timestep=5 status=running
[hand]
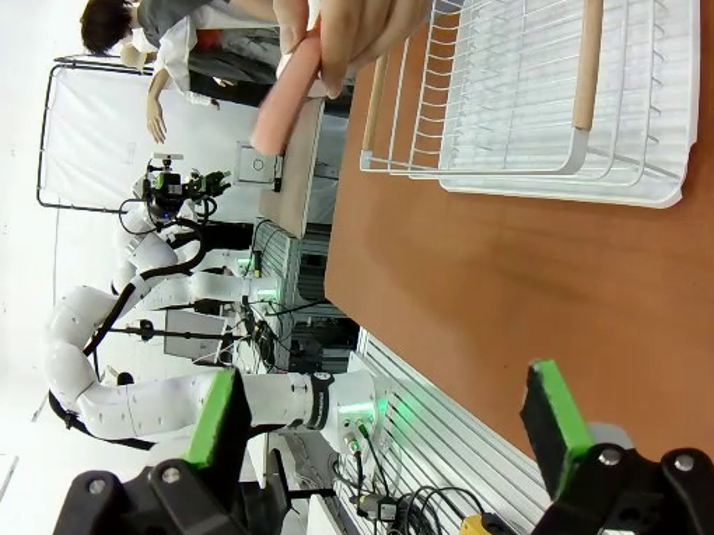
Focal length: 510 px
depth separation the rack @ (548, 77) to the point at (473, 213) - 13.4 cm
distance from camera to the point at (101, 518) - 8.3 cm
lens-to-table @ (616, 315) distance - 44.3 cm
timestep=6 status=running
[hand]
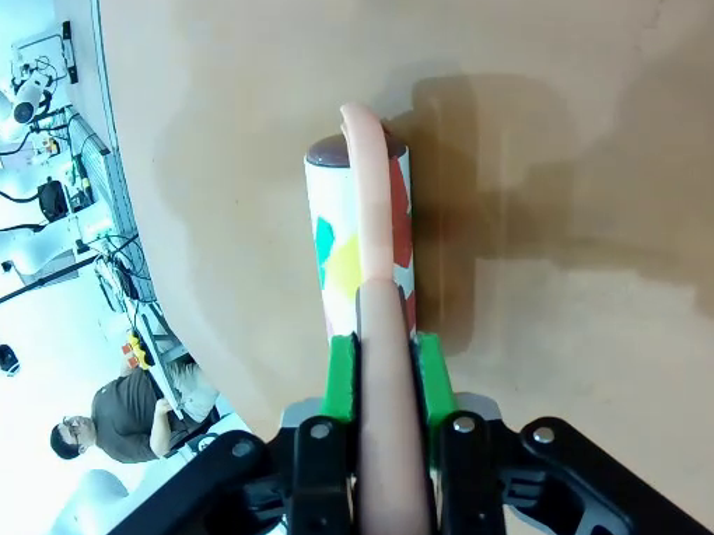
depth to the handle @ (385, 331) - 15.0 cm
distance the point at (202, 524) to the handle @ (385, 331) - 7.8 cm
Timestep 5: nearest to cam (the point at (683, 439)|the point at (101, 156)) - the point at (683, 439)
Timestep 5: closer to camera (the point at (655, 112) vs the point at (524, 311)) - the point at (655, 112)
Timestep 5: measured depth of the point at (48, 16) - 291.0 cm
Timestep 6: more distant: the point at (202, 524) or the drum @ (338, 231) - the drum @ (338, 231)
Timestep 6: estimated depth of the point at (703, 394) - 14.0 cm
